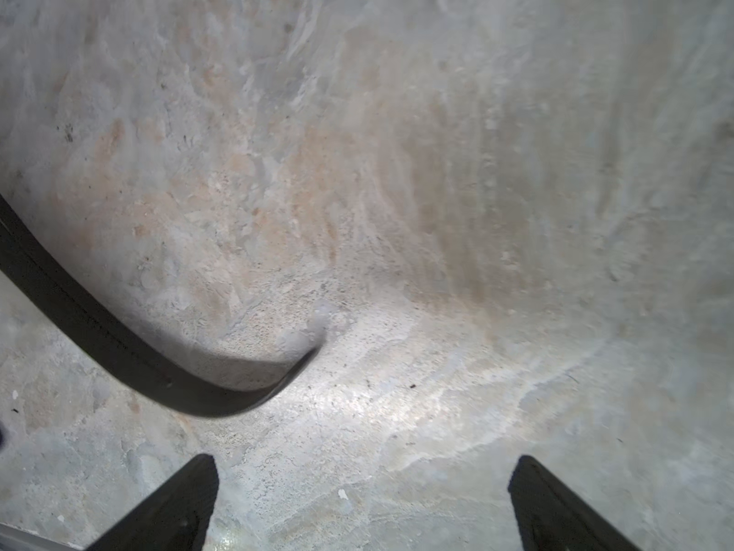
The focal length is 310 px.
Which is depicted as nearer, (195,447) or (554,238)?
(554,238)

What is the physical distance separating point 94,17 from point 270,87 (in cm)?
14.6

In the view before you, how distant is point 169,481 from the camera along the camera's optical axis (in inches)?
2.94

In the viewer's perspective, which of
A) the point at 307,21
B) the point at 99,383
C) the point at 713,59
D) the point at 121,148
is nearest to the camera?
the point at 713,59

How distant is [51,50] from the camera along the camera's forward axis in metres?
0.229

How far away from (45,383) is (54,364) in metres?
0.021

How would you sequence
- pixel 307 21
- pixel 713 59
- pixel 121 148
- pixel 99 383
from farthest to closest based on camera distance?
pixel 99 383, pixel 121 148, pixel 307 21, pixel 713 59

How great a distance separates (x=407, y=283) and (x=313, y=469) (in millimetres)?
131

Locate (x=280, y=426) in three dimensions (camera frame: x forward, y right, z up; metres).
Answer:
(0.202, -0.058, -0.095)

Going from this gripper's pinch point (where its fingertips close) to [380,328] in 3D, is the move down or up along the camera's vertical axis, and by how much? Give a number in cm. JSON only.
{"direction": "up", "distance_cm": 2.5}

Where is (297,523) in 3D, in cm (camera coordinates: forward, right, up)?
(20.5, -4.7, -15.9)

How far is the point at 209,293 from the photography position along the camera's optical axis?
0.685 feet

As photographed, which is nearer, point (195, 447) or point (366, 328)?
point (366, 328)

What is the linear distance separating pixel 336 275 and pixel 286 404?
0.287 feet

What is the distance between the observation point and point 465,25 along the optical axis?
0.519 ft

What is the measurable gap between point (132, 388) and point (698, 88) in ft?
1.198

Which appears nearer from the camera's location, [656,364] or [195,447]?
[656,364]

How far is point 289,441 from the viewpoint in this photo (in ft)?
0.661

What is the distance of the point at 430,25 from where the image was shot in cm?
16.2

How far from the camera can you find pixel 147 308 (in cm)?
22.4

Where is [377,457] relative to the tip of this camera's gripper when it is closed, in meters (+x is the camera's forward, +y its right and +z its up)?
(0.093, 0.008, -0.050)

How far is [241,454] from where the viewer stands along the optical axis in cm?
21.2

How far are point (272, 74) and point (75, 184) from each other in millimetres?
178

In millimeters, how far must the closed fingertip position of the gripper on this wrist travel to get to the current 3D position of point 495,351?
101

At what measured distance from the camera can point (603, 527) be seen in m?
0.063

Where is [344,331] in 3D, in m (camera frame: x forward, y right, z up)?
(0.186, -0.014, -0.032)

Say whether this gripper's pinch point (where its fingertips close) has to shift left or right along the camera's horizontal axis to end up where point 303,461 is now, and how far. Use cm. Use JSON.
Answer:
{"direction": "left", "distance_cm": 4.2}
